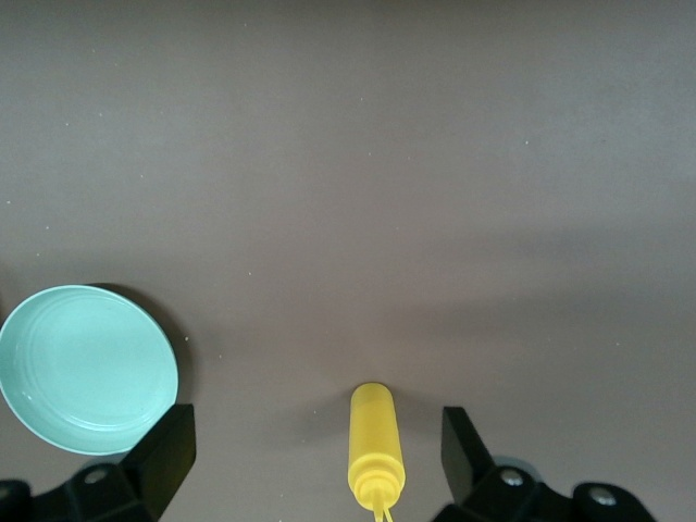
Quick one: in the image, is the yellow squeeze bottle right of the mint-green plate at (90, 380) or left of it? right
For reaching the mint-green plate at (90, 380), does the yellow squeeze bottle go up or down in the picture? up
